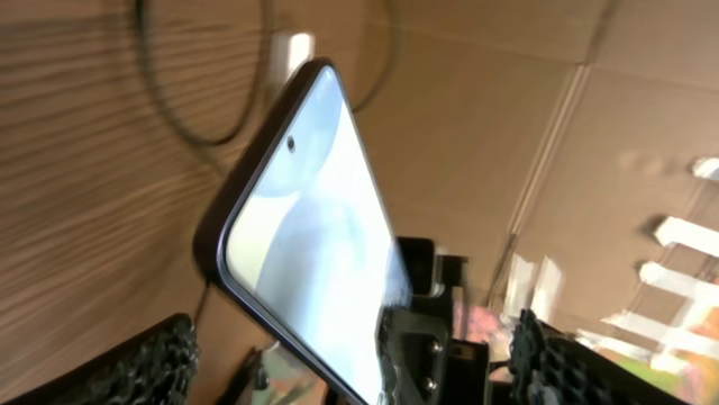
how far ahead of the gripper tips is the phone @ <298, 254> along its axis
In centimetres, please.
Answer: Approx. 1.2 centimeters
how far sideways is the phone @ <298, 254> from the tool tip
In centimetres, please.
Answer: Left 1.6 centimeters
